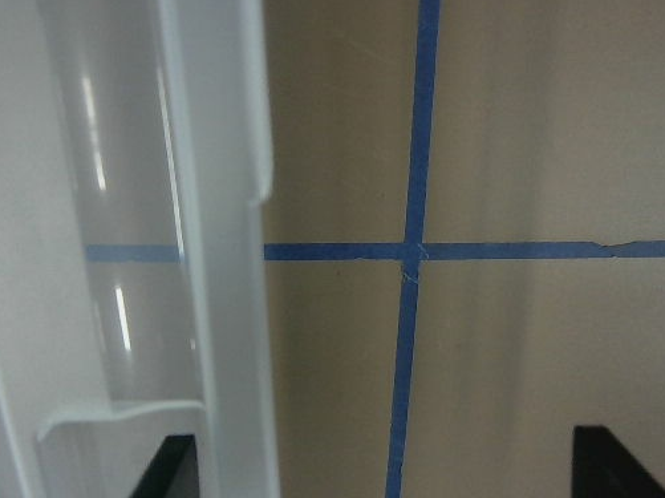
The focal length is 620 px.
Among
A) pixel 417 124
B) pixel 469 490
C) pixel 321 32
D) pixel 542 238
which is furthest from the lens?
pixel 469 490

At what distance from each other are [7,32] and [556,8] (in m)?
0.26

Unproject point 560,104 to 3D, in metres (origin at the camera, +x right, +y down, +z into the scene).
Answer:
(0.116, -0.074, 0.311)

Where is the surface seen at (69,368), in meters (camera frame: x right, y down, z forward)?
(-0.146, 0.066, 0.348)

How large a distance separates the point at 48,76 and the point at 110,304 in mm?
122

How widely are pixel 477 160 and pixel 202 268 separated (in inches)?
6.13

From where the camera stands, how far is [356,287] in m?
0.34

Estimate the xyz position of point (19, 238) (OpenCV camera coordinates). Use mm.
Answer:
(-160, -5, 315)

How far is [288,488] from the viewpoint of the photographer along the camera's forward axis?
15.56 inches

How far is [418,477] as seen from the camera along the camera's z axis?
0.40 meters

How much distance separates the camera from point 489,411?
1.260 feet

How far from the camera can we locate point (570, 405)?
15.26 inches

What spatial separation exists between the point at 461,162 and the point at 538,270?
0.263 feet

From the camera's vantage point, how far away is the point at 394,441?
387mm

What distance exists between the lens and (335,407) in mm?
373

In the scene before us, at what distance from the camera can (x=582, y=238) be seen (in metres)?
0.34

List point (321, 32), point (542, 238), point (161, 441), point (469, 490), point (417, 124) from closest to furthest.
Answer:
point (321, 32), point (417, 124), point (542, 238), point (161, 441), point (469, 490)

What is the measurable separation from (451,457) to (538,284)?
12.7cm

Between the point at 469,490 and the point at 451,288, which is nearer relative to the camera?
the point at 451,288

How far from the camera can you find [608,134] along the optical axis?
12.57 inches

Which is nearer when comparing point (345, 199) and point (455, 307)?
point (345, 199)

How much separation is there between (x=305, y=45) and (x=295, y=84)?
19 millimetres

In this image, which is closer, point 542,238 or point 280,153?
point 280,153
